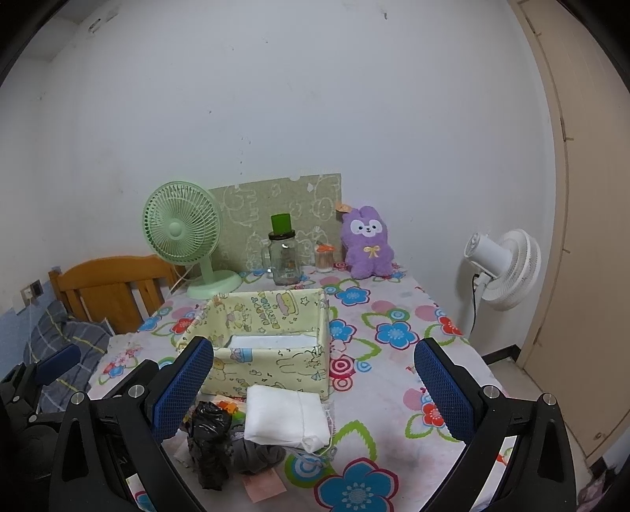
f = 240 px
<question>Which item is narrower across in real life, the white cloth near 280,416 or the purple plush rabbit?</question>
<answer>the white cloth</answer>
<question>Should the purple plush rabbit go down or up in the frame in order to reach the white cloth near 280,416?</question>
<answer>down</answer>
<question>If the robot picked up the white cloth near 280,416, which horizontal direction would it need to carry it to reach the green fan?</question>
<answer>left</answer>
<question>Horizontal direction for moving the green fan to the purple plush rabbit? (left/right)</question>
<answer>right</answer>
